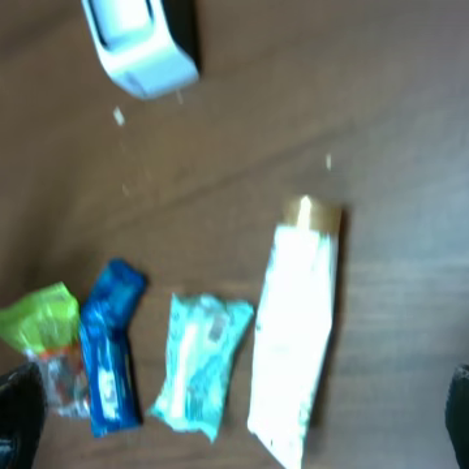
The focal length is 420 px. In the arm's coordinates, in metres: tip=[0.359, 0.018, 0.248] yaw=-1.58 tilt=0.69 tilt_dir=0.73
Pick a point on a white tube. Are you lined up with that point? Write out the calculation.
White tube: pixel (295, 314)
Spot straight below the gripper: (409, 298)
Offset right in the image ≈ -0.079 m
Offset up in the image ≈ -0.014 m
Image right, in the arm's axes = (cos(yaw), sin(yaw)) = (cos(-1.58), sin(-1.58)) = (-0.009, -1.000)
Image up, in the arm's axes = (-sin(yaw), cos(yaw)) = (1.000, -0.009)
Move = offset right * image right + offset up * image up = -0.079 * (-0.009, -1.000) + (-0.014) * (1.000, -0.009) = (-0.013, 0.079) m
Target = tip + move = (0.359, 0.018) + (-0.013, 0.079) = (0.346, 0.097) m
Distance to move = sqrt((-0.013)^2 + 0.079^2) = 0.080 m
Lined up (within 0.02 m)? 0.080 >= 0.02, so no
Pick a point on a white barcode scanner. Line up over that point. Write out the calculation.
White barcode scanner: pixel (141, 28)
Spot straight below the gripper: (409, 298)
Offset right in the image ≈ -0.225 m
Offset up in the image ≈ 0.245 m
Image right, in the arm's axes = (cos(yaw), sin(yaw)) = (cos(-1.58), sin(-1.58)) = (-0.009, -1.000)
Image up, in the arm's axes = (-sin(yaw), cos(yaw)) = (1.000, -0.009)
Move = offset right * image right + offset up * image up = -0.225 * (-0.009, -1.000) + 0.245 * (1.000, -0.009) = (0.247, 0.223) m
Target = tip + move = (0.359, 0.018) + (0.247, 0.223) = (0.606, 0.241) m
Distance to move = sqrt(0.247^2 + 0.223^2) = 0.333 m
Already lined up (within 0.02 m)? 0.333 >= 0.02, so no
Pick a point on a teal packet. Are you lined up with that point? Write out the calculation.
Teal packet: pixel (209, 319)
Spot straight below the gripper: (409, 298)
Offset right in the image ≈ -0.166 m
Offset up in the image ≈ -0.026 m
Image right, in the arm's axes = (cos(yaw), sin(yaw)) = (cos(-1.58), sin(-1.58)) = (-0.009, -1.000)
Image up, in the arm's axes = (-sin(yaw), cos(yaw)) = (1.000, -0.009)
Move = offset right * image right + offset up * image up = -0.166 * (-0.009, -1.000) + (-0.026) * (1.000, -0.009) = (-0.025, 0.166) m
Target = tip + move = (0.359, 0.018) + (-0.025, 0.166) = (0.334, 0.184) m
Distance to move = sqrt((-0.025)^2 + 0.166^2) = 0.168 m
Lined up (within 0.02 m)? 0.168 >= 0.02, so no
